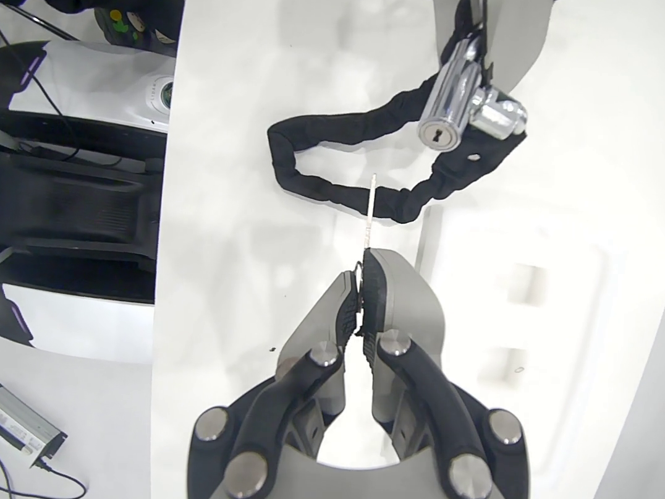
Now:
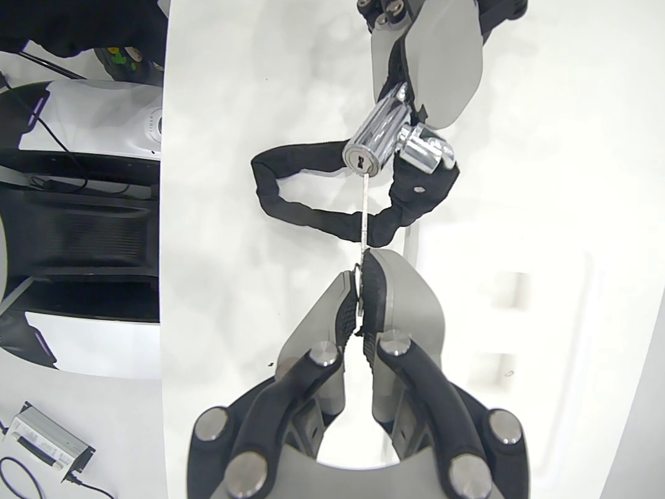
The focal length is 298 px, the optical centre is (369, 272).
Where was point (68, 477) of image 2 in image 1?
[37, 462]
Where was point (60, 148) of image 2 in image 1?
[54, 110]
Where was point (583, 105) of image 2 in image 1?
[606, 105]
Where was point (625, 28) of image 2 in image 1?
[650, 34]
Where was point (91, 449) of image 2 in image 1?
[63, 435]
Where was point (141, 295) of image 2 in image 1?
[128, 273]
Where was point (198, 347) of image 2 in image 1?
[195, 328]
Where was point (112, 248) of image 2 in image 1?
[100, 222]
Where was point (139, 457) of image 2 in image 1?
[114, 445]
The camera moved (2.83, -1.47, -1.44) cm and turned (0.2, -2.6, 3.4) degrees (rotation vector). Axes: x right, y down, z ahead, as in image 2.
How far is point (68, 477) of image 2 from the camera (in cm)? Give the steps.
In image 1: (37, 462)
Lens distortion: too large to triangulate
Depth ≈ 89.9 cm
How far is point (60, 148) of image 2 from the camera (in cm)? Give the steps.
In image 1: (54, 110)
Lens distortion: too large to triangulate
Depth ≈ 49.0 cm
